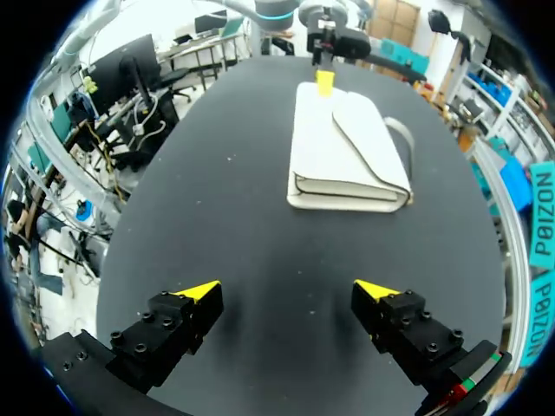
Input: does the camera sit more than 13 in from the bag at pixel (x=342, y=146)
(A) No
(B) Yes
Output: (A) No
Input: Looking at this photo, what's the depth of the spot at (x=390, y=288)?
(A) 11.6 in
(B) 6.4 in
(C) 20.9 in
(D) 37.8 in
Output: (B) 6.4 in
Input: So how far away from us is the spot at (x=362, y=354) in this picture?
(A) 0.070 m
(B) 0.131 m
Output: (B) 0.131 m
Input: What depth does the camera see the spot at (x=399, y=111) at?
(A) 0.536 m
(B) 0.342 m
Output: (B) 0.342 m
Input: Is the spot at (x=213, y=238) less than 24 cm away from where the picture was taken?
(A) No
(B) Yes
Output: (B) Yes
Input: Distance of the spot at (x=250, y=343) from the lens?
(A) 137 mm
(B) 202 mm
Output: (A) 137 mm
